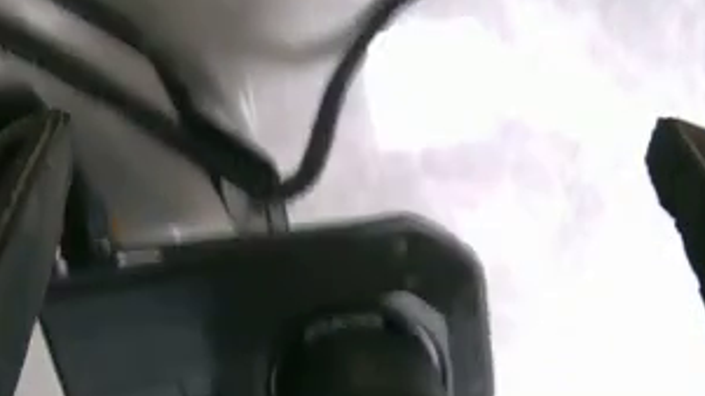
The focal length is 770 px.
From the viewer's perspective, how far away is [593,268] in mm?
960

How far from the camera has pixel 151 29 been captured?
79.3 cm

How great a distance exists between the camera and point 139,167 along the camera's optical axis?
62.7cm

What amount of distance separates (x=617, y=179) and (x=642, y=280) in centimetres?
14.5

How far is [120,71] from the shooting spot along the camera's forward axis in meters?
0.606

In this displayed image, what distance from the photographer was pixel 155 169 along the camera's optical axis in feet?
2.069

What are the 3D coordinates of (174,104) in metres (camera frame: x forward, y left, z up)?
(0.624, 0.147, 0.077)

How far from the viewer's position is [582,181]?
0.908 metres

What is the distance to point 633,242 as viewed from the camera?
3.112ft

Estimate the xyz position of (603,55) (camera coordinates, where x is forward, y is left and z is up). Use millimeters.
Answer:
(845, -272, 156)

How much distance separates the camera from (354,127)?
0.861 meters

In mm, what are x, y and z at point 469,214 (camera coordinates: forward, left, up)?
(921, -137, -18)

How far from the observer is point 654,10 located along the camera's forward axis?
32.64 inches

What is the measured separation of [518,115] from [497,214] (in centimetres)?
12.5
